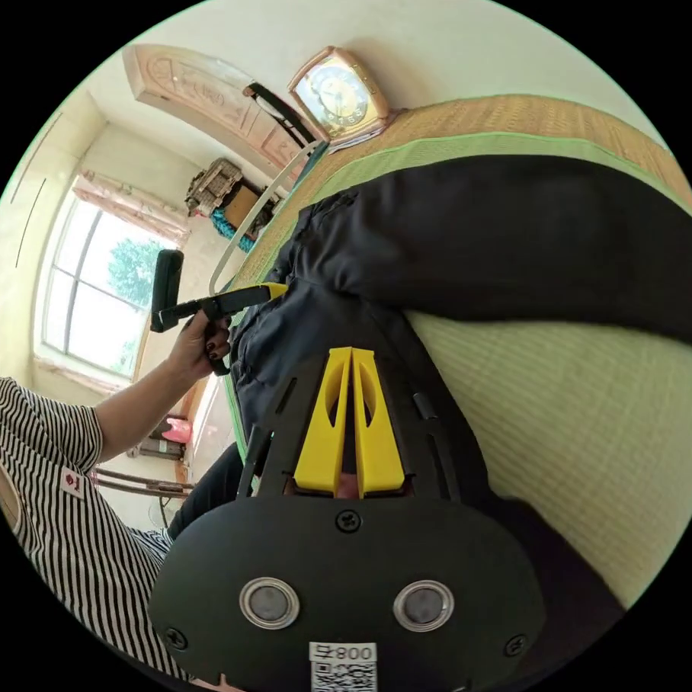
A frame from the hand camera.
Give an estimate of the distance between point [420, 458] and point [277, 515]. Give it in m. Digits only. 0.048
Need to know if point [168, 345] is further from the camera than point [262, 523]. yep
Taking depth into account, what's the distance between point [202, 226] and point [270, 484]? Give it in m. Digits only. 3.025
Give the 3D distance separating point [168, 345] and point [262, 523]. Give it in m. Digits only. 3.316
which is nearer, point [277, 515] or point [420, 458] point [277, 515]
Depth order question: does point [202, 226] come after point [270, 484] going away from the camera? yep
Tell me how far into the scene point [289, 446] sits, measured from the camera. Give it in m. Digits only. 0.067
